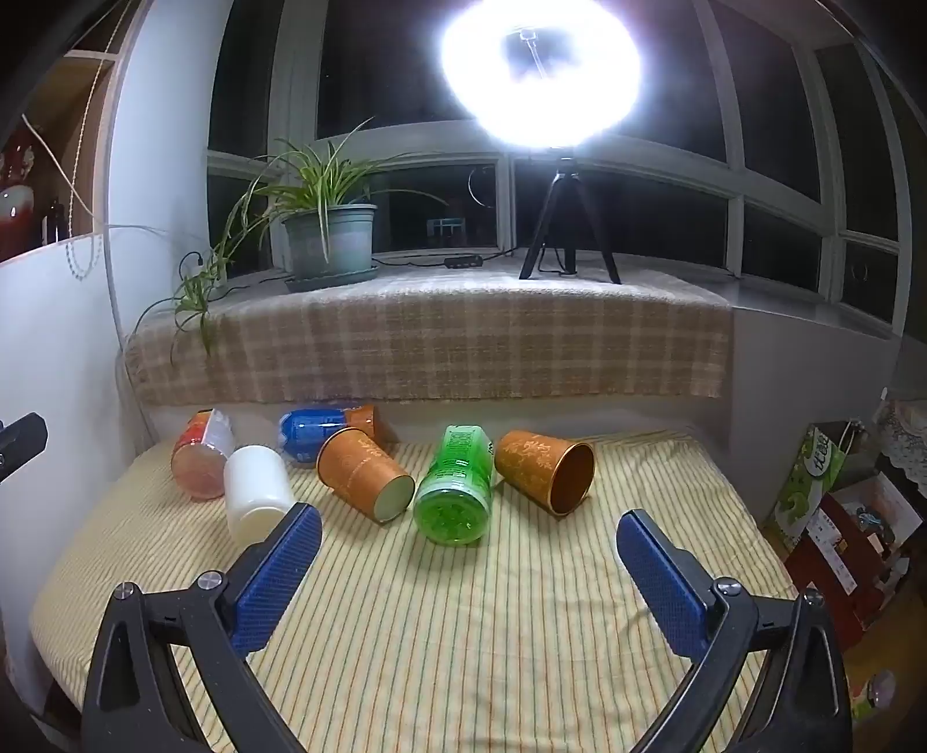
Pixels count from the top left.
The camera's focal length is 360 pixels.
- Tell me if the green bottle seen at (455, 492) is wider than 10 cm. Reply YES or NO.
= NO
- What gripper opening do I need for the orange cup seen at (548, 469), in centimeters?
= 6
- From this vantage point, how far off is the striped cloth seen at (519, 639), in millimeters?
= 211
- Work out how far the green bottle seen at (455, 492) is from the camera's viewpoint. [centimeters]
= 28
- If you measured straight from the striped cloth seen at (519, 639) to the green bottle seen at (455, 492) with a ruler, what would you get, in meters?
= 0.13
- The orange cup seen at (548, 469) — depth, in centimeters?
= 30
